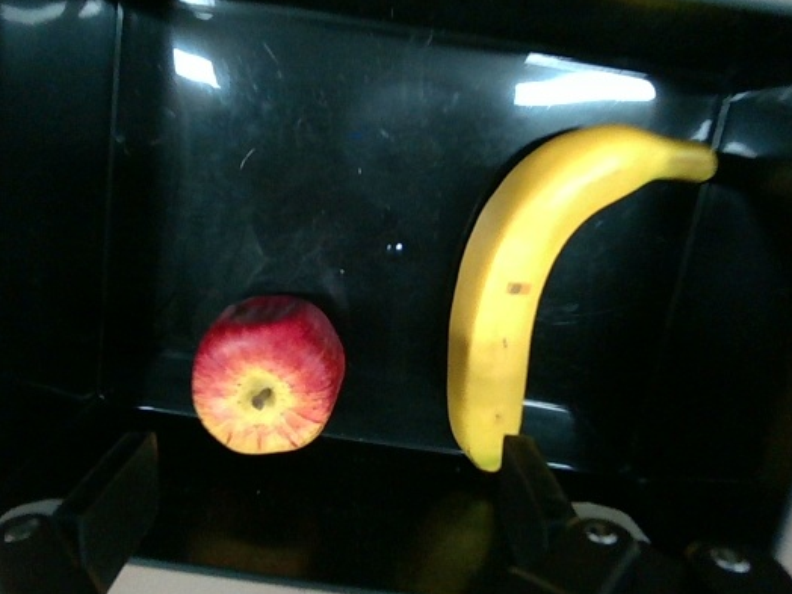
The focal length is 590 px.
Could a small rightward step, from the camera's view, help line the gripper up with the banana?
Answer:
Yes.
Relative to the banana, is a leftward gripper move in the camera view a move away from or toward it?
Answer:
Away from.
